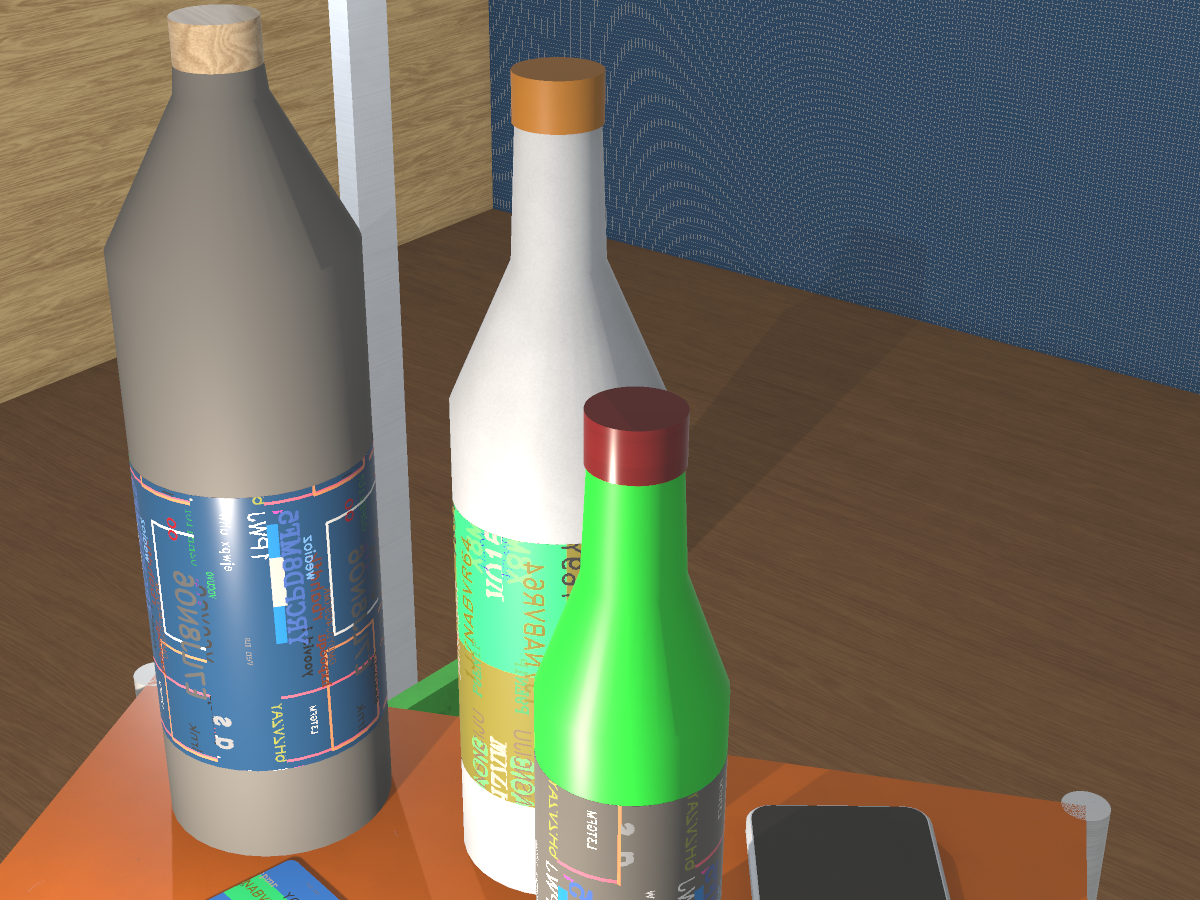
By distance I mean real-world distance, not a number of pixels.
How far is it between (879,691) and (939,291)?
1.600 meters

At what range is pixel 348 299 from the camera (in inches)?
24.33

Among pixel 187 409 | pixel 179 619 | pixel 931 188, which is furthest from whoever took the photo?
pixel 931 188

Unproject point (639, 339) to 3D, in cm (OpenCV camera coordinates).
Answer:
(1.3, -3.7, 60.7)

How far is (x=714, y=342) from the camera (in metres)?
4.223

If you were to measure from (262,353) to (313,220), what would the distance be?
48mm

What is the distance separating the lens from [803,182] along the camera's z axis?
4.413 m

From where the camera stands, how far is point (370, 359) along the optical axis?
2.265m

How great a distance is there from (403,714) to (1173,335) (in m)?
3.483

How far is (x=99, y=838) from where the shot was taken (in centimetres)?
69.9

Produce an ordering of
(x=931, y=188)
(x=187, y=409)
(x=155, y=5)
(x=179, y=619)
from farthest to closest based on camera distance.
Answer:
(x=931, y=188)
(x=155, y=5)
(x=179, y=619)
(x=187, y=409)

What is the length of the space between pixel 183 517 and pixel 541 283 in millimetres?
154

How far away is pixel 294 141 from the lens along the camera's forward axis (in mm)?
606

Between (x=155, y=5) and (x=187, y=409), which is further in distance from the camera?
(x=155, y=5)

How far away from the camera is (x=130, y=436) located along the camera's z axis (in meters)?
0.634

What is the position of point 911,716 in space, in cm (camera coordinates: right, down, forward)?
(49.5, 42.4, 286.9)

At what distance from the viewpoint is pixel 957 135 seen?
13.499 ft

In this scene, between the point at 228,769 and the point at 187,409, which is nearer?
the point at 187,409

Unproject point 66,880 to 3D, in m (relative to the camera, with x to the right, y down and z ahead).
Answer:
(-0.200, 0.162, 0.677)

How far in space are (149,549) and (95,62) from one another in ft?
11.290

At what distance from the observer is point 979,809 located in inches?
28.29

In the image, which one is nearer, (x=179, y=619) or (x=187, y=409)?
(x=187, y=409)
